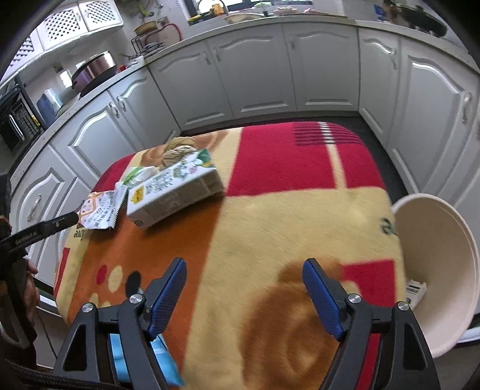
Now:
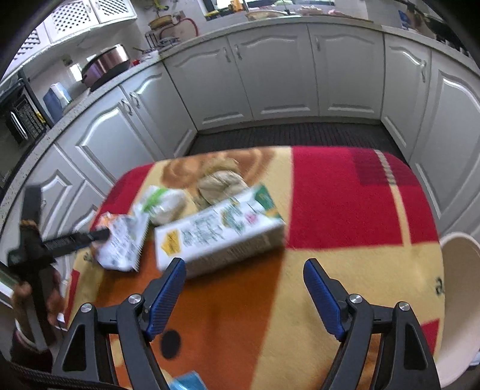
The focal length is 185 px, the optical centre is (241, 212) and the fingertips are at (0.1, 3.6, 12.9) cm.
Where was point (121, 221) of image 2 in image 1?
[105, 195]
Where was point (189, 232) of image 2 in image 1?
[150, 185]
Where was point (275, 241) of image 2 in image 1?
[215, 190]
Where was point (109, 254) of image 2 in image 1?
[93, 219]
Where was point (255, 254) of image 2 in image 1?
[199, 200]
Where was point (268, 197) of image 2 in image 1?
[208, 155]
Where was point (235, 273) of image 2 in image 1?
[185, 217]
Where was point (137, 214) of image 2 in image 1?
[118, 187]
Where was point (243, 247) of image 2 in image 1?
[187, 191]
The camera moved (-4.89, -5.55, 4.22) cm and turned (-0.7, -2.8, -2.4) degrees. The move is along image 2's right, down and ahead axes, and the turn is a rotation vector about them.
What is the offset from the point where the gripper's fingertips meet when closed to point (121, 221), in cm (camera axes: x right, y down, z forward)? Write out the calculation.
In image 1: (105, 195)
Lens distortion: too large to triangulate
Depth by eye ≈ 23.1 cm
Right of the camera ≈ -17.8 cm
Down from the camera ≈ 1.4 cm
From the fingertips = (right, down, depth) - fingertips = (-17.8, 1.4, 23.1) - (0.1, 3.6, 12.9) = (-17.9, -2.2, 10.2) cm
Is that point where the fingertips would close? no
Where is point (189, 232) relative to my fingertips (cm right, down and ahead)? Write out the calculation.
In image 1: (150, 185)
Lens distortion: too large to triangulate
Depth by eye ≈ 15.7 cm
Right of the camera = (x - centre x) × depth / focal length = (189 - 241) × 15.7 / 185 = -4.4 cm
Down from the camera = (y - centre y) × depth / focal length = (232 - 212) × 15.7 / 185 = 1.7 cm
From the fingertips = (right, down, depth) - fingertips = (-4.4, 1.7, 15.7) - (0.1, 3.6, 12.9) = (-4.5, -1.9, 2.8) cm
Is that point where the fingertips would close? no
